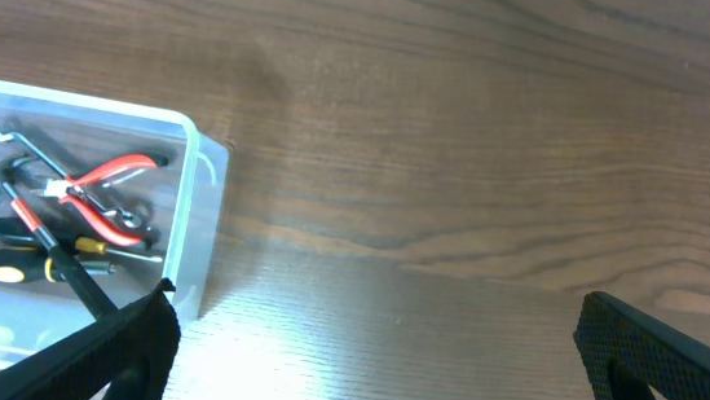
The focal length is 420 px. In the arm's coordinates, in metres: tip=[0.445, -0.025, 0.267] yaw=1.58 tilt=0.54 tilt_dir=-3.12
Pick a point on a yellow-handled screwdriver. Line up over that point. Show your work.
Yellow-handled screwdriver: at (8, 231)
Where the gripper would land: (377, 249)
Offset right in the image ≈ -0.315 m
Offset up in the image ≈ 0.015 m
Image right, in the arm's axes = (cos(yaw), sin(yaw)) = (cos(1.58), sin(1.58)) = (-0.009, 1.000)
Image up, in the arm's axes = (-sin(yaw), cos(yaw)) = (-1.000, -0.009)
Move = offset right × image right + offset up × image up = -0.315 × (-0.009, 1.000) + 0.015 × (-1.000, -0.009) = (-0.012, -0.315) m
New position = tip + move = (0.445, -0.025) + (-0.012, -0.315) = (0.433, -0.340) m
Distance to move = √((-0.012)² + (-0.315)²) = 0.315 m
Lined up already (within 0.02 m)? 0.315 ≥ 0.02, so no
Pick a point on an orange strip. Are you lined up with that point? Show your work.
Orange strip: at (22, 209)
Where the gripper would land: (377, 249)
Offset right in the image ≈ -0.302 m
Offset up in the image ≈ 0.034 m
Image right, in the arm's axes = (cos(yaw), sin(yaw)) = (cos(1.58), sin(1.58)) = (-0.009, 1.000)
Image up, in the arm's axes = (-sin(yaw), cos(yaw)) = (-1.000, -0.009)
Move = offset right × image right + offset up × image up = -0.302 × (-0.009, 1.000) + 0.034 × (-1.000, -0.009) = (-0.031, -0.302) m
New position = tip + move = (0.445, -0.025) + (-0.031, -0.302) = (0.414, -0.327) m
Distance to move = √((-0.031)² + (-0.302)²) = 0.304 m
Lined up (within 0.02 m)? 0.304 ≥ 0.02, so no
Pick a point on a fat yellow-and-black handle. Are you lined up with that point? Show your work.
Fat yellow-and-black handle: at (5, 264)
Where the gripper would land: (377, 249)
Offset right in the image ≈ -0.312 m
Offset up in the image ≈ -0.013 m
Image right, in the arm's axes = (cos(yaw), sin(yaw)) = (cos(1.58), sin(1.58)) = (-0.009, 1.000)
Image up, in the arm's axes = (-sin(yaw), cos(yaw)) = (-1.000, -0.009)
Move = offset right × image right + offset up × image up = -0.312 × (-0.009, 1.000) + (-0.013) × (-1.000, -0.009) = (0.016, -0.312) m
New position = tip + move = (0.445, -0.025) + (0.016, -0.312) = (0.461, -0.337) m
Distance to move = √(0.016² + (-0.312)²) = 0.312 m
Lined up (within 0.02 m)? 0.312 ≥ 0.02, so no
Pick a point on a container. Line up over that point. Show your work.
Container: at (91, 130)
Where the gripper would land: (377, 249)
Offset right in the image ≈ -0.264 m
Offset up in the image ≈ 0.106 m
Image right, in the arm's axes = (cos(yaw), sin(yaw)) = (cos(1.58), sin(1.58)) = (-0.009, 1.000)
Image up, in the arm's axes = (-sin(yaw), cos(yaw)) = (-1.000, -0.009)
Move = offset right × image right + offset up × image up = -0.264 × (-0.009, 1.000) + 0.106 × (-1.000, -0.009) = (-0.104, -0.265) m
New position = tip + move = (0.445, -0.025) + (-0.104, -0.265) = (0.341, -0.290) m
Distance to move = √((-0.104)² + (-0.265)²) = 0.285 m
Lined up already (within 0.02 m)? 0.285 ≥ 0.02, so no
